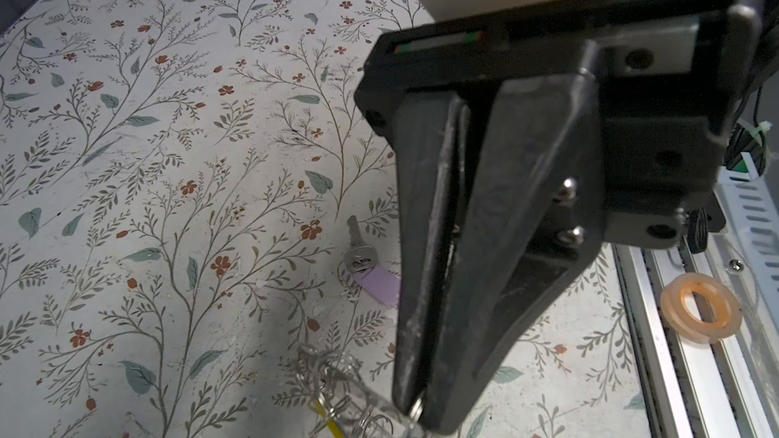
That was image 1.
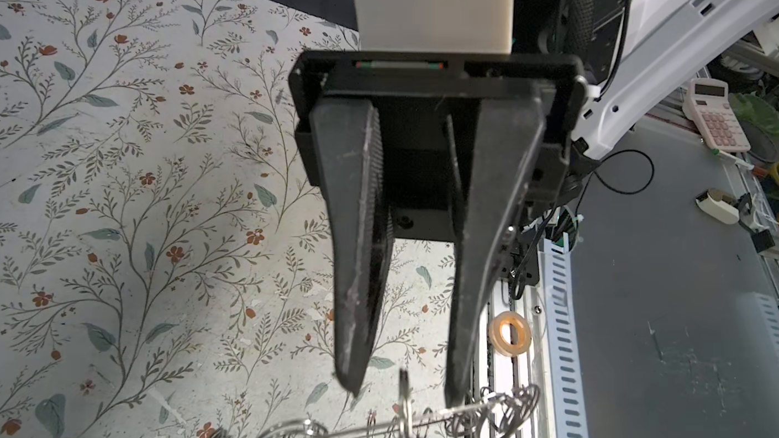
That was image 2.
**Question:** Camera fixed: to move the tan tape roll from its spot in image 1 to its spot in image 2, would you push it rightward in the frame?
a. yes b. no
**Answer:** b

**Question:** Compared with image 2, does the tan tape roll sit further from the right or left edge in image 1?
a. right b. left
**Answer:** b

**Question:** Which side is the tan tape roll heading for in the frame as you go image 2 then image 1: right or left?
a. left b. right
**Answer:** b

